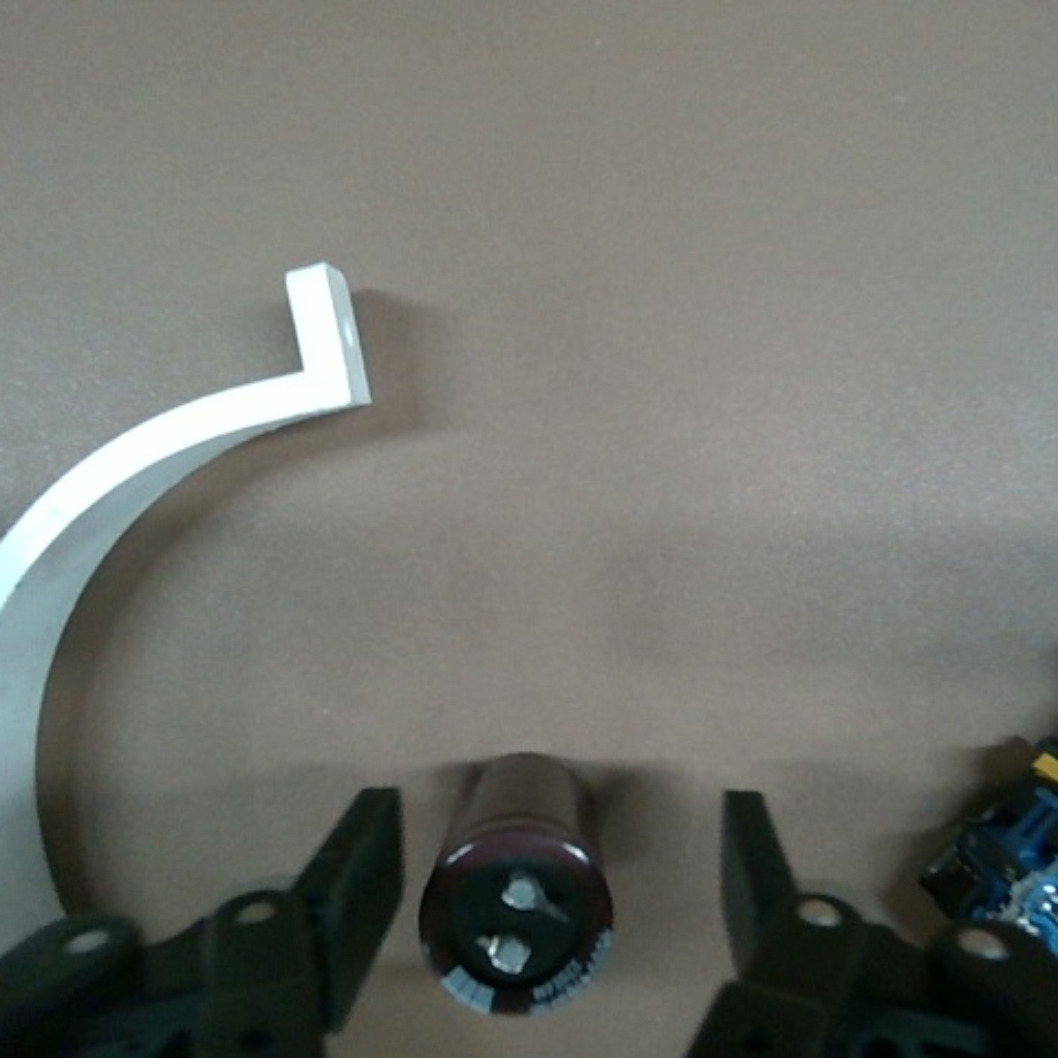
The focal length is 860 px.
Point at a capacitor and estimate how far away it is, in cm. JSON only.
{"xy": [514, 904], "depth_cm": 12.9}
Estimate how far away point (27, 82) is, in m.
0.168
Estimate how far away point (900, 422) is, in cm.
17.8
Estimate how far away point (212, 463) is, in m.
0.170
